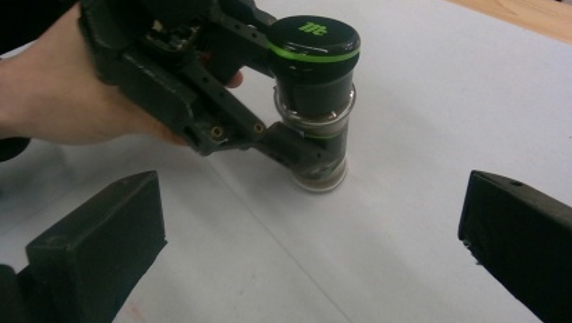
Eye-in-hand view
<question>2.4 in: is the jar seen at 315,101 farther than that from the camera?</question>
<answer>Yep</answer>
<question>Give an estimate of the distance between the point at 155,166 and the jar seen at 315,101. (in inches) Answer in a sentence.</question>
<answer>I'd say 6.2 in.</answer>
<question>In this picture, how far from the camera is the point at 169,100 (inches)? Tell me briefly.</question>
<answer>About 5.0 in from the camera.</answer>
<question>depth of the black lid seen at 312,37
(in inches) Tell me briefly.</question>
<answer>4.8 in from the camera.</answer>
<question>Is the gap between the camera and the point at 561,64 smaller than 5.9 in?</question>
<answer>Nope</answer>
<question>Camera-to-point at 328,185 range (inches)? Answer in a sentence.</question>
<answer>The depth is 8.0 in.</answer>
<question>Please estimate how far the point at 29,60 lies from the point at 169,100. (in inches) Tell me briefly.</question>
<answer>Best guess: 3.5 in.</answer>
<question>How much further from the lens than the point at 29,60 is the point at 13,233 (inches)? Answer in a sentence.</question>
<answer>It's 2.6 in deeper.</answer>
